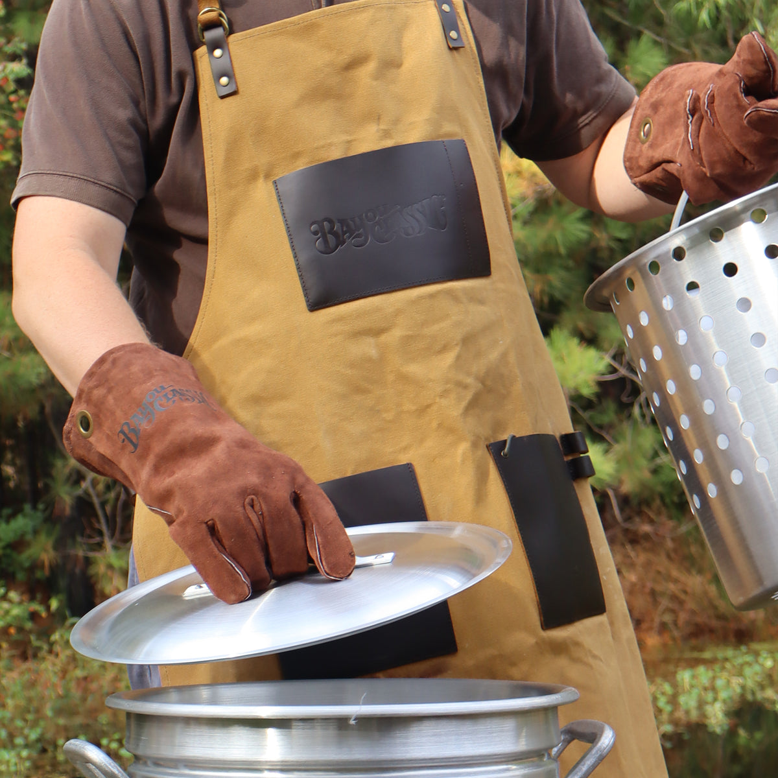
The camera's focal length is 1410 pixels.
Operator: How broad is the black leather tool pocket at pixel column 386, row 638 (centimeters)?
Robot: 16.7 centimeters
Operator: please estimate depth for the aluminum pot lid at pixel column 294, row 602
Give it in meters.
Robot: 1.127 meters
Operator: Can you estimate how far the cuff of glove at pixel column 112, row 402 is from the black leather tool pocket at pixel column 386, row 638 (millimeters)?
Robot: 349 millimeters
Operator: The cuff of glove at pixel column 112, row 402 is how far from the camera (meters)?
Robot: 1.228 meters
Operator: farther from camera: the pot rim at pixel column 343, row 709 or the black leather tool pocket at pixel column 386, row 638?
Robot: the black leather tool pocket
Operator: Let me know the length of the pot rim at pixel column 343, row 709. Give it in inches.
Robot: 14.2 inches
